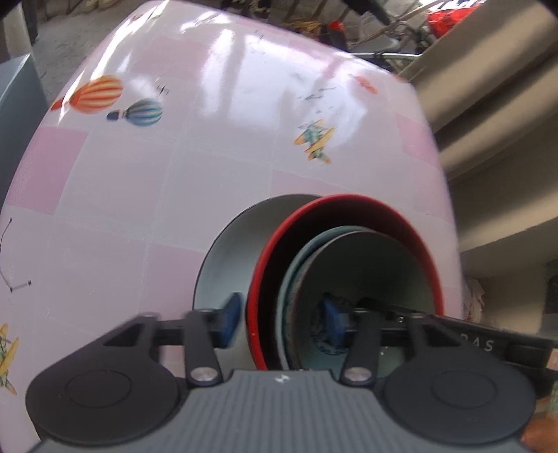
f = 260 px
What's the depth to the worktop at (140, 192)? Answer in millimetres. 211
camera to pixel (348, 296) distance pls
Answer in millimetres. 173
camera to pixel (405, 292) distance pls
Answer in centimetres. 17.1
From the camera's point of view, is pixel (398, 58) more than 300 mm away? yes
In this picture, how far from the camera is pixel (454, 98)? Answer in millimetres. 485
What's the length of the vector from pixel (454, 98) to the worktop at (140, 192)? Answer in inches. 27.9
